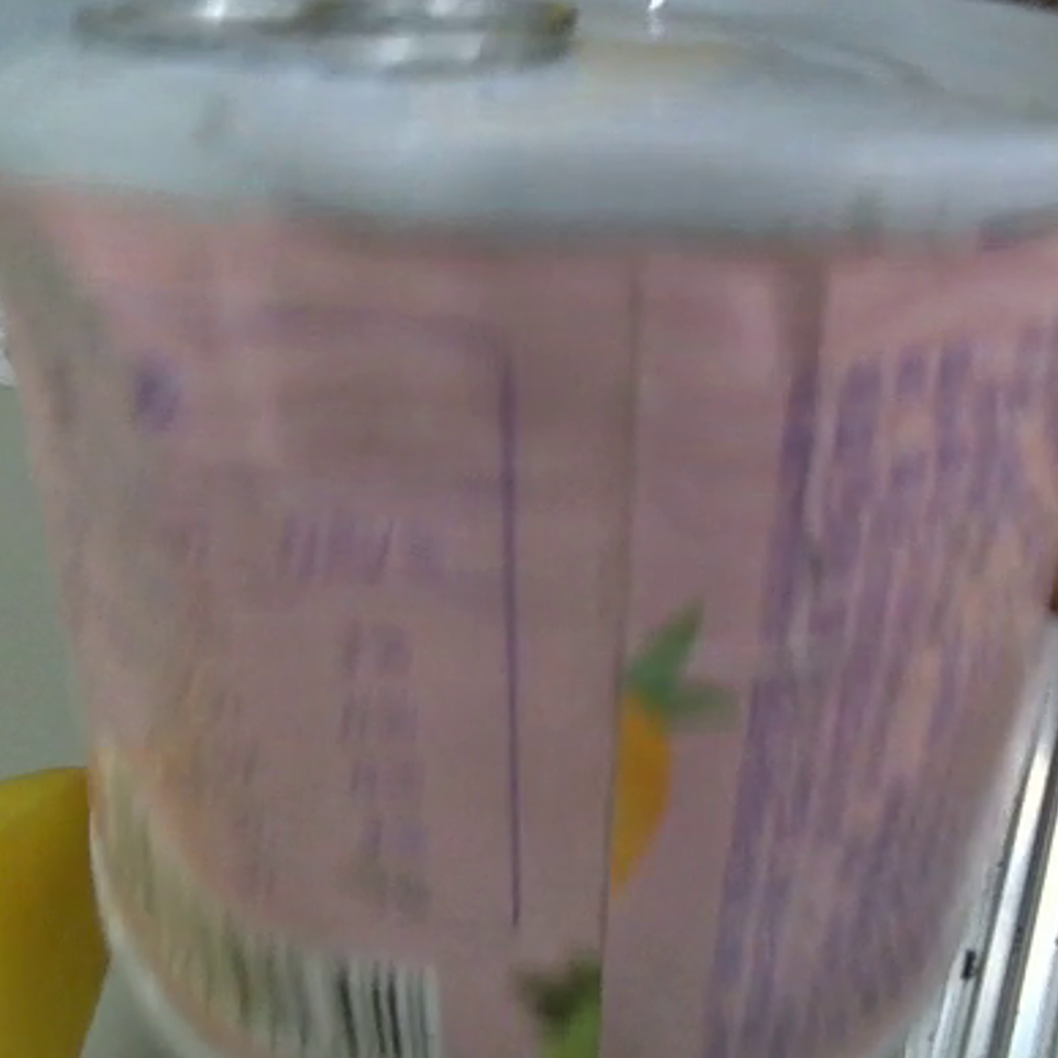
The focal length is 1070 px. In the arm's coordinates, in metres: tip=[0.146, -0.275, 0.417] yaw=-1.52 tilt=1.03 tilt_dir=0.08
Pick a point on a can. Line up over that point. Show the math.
Can: pixel (557, 530)
Going straight down, the gripper lands at: (640, 810)
Gap right in the image ≈ -0.001 m
Gap up in the image ≈ 0.000 m
Image right, in the arm's axes = (cos(yaw), sin(yaw)) = (cos(-1.52), sin(-1.52)) = (0.051, -0.999)
Image up, in the arm's axes = (-sin(yaw), cos(yaw)) = (0.999, 0.051)
Move = gap right × image right + gap up × image up = -0.001 × (0.051, -0.999) + 0.000 × (0.999, 0.051) = (0.000, 0.001) m
Goal = tip + move = (0.146, -0.275) + (0.000, 0.001) = (0.146, -0.274) m
Distance to move = √(0.000² + 0.001²) = 0.001 m
Lined up to begin with (within 0.02 m)? 0.001 < 0.02, so yes
